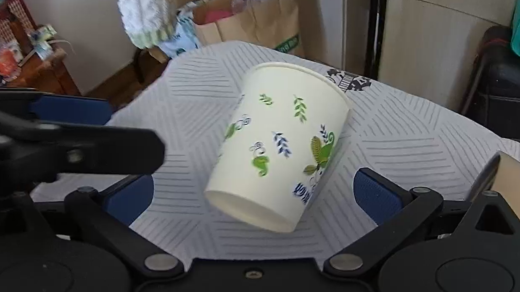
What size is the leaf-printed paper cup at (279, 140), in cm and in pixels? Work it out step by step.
Physical size: about 9.2 cm
Opposite edges: (249, 223), (306, 68)
Size in pixels = sqrt((306 - 249)^2 + (223 - 68)^2) = 165 px
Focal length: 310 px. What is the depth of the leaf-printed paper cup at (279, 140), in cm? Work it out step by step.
Depth = focal length * physical size / size in pixels = 310 * 9.2 / 165 = 17.3 cm
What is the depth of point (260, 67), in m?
0.184
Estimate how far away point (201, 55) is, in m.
0.304
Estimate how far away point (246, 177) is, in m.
0.145
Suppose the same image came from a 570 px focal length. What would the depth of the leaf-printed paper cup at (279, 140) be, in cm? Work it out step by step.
Depth = focal length * physical size / size in pixels = 570 * 9.2 / 165 = 31.8 cm
